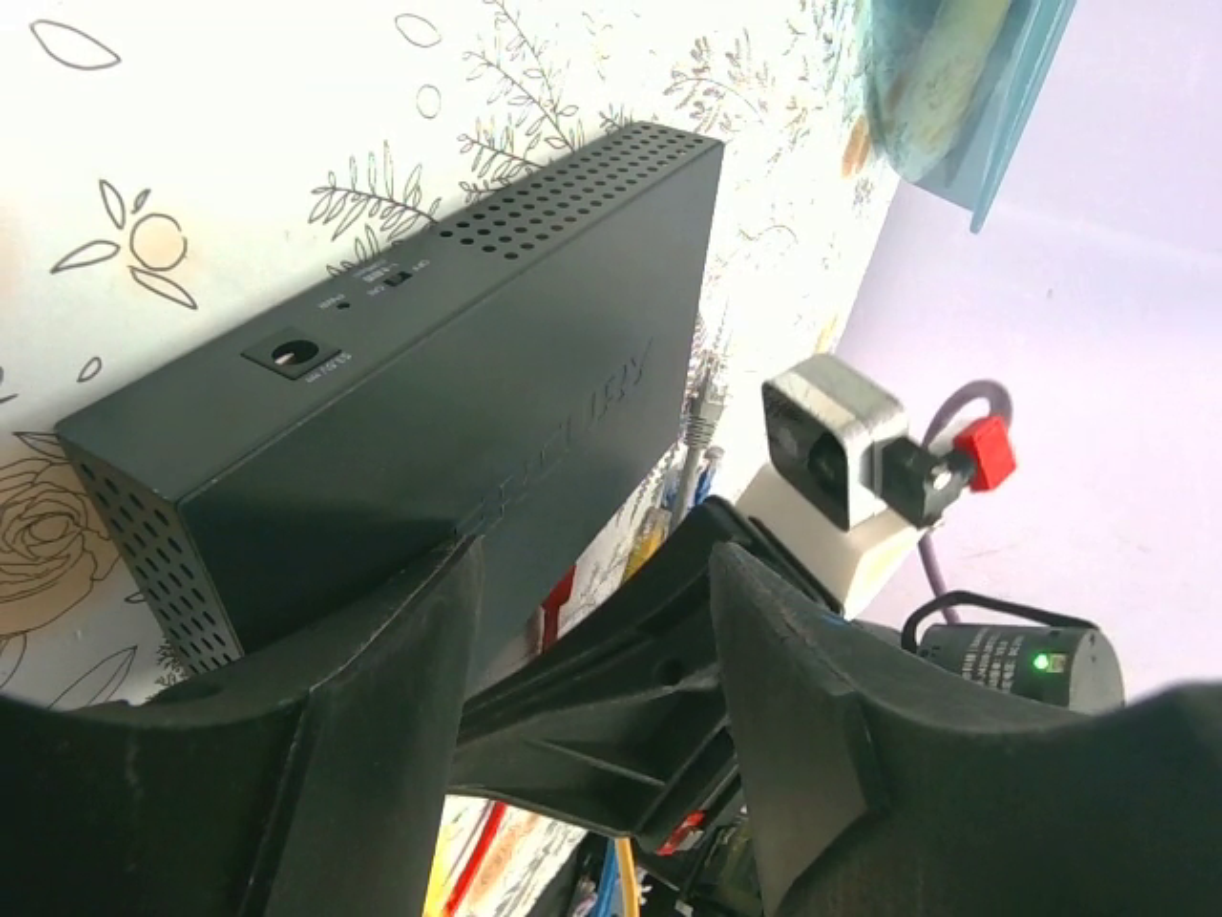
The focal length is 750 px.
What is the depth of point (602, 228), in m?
0.152
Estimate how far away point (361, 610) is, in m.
0.103
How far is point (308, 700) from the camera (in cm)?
7.0
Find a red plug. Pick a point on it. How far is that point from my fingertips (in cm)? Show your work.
Where the fingertips would meet: pixel (589, 556), depth ~ 14.9 cm
Red plug: pixel (986, 438), depth ~ 21.0 cm
Forward = object depth - fingertip depth = 21.0 - 14.9 = 6.1 cm
Right of the fingertips ~ 11.2 cm
Down from the fingertips ~ -2.6 cm
Straight-line distance = sqrt(forward**2 + right**2 + down**2) = sqrt(6.1**2 + 11.2**2 + (-2.6)**2) = 13.0 cm
